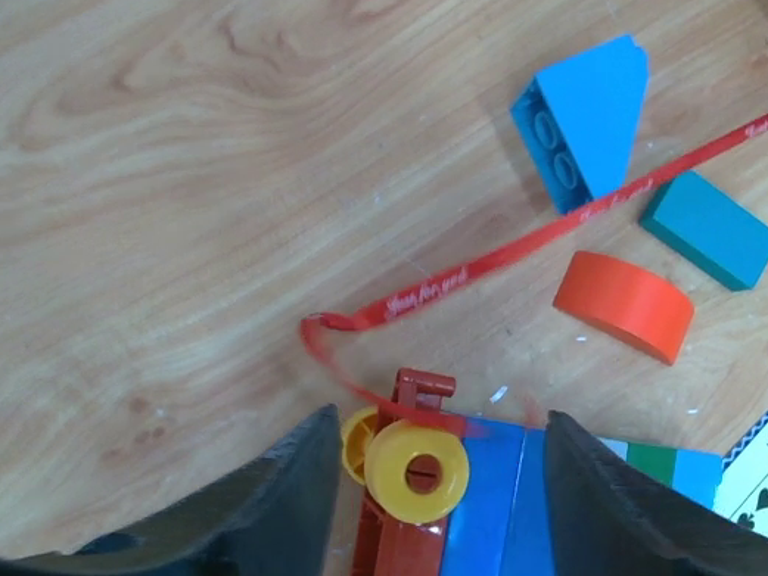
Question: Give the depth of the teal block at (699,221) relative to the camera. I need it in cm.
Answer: 24.0 centimetres.

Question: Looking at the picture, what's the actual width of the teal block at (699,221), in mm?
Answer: Maybe 27 millimetres.

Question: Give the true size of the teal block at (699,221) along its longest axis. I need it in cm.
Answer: Probably 5.2 centimetres.

